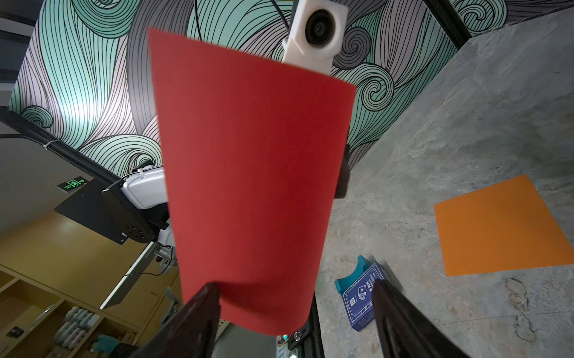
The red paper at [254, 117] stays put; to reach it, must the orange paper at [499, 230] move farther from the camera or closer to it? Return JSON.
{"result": "closer"}
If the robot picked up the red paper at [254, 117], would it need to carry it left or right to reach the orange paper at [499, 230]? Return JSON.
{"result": "right"}
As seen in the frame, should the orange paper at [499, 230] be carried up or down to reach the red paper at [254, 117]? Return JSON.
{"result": "up"}
